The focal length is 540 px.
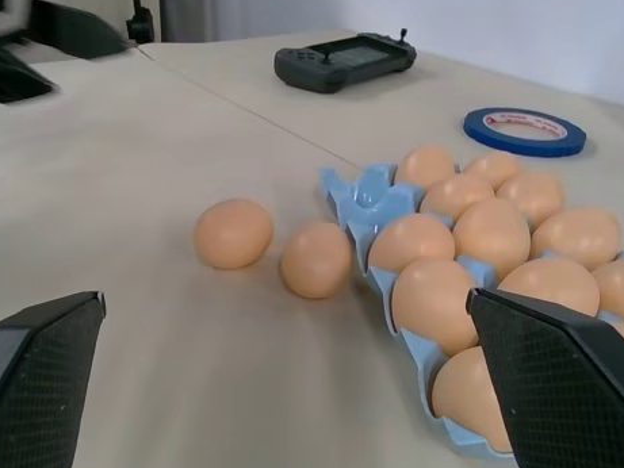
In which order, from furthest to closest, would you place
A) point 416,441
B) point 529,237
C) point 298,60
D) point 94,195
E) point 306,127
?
point 298,60 > point 306,127 > point 94,195 > point 529,237 > point 416,441

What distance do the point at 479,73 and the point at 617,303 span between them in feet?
1.880

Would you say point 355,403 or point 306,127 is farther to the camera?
point 306,127

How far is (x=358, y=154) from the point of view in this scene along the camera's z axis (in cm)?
48.9

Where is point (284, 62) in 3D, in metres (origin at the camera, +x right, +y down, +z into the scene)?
(-0.035, -0.203, 0.647)

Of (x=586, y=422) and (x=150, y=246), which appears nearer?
(x=586, y=422)

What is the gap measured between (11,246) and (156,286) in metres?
0.105

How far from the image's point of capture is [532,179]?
354 mm

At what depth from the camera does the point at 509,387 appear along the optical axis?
0.299 ft

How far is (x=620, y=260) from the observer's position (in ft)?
0.935

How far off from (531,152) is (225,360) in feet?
1.266

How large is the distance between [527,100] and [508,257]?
44.5 cm

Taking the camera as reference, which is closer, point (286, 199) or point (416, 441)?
point (416, 441)

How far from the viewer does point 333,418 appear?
0.769ft

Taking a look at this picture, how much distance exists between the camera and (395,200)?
0.355 metres

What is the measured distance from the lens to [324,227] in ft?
1.020

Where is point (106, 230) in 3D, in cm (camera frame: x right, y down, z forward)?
(-13.8, -0.2, 34.7)

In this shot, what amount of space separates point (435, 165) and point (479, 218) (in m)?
0.076

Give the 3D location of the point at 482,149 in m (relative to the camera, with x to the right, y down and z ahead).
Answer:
(0.158, -0.079, 0.528)

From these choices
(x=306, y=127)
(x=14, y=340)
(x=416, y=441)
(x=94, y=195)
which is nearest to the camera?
(x=14, y=340)

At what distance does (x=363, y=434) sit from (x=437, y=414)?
3.2cm

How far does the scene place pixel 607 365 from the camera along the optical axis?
0.233 ft

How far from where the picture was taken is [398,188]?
1.185ft
